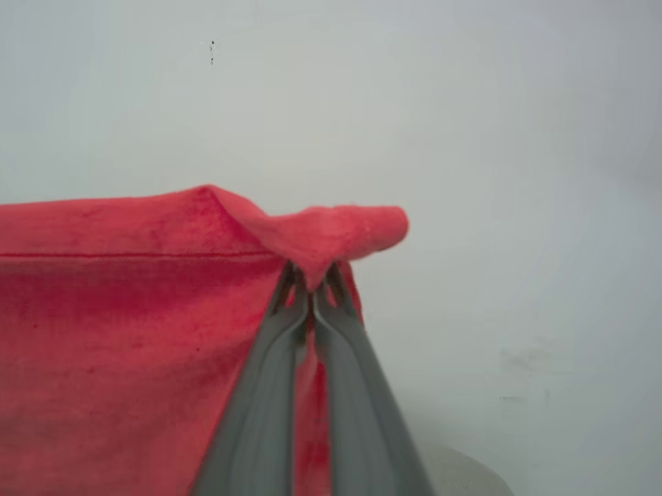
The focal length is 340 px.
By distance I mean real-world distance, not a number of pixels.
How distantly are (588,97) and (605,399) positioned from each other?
54.0 centimetres

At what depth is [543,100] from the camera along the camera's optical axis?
489mm

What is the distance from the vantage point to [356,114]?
536mm

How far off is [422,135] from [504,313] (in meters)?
0.345

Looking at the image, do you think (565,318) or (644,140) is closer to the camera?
(644,140)

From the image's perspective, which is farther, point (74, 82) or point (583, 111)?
point (74, 82)

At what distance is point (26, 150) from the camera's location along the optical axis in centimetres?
66.5

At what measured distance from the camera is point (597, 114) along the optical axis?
0.484 meters

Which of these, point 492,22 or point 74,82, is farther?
point 74,82

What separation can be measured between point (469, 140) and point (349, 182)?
192 mm

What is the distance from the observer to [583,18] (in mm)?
448

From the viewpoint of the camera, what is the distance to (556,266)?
1.870ft

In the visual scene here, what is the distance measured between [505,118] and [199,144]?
0.501 metres

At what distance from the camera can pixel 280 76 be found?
53.2 cm

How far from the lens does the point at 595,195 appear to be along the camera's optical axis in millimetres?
521

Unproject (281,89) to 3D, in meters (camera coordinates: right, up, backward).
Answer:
(-0.081, 0.259, -0.539)

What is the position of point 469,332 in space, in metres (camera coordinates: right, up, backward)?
(0.255, -0.155, -0.642)

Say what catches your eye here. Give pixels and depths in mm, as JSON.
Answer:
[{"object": "plain pale wall", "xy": [522, 138], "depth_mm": 511}]
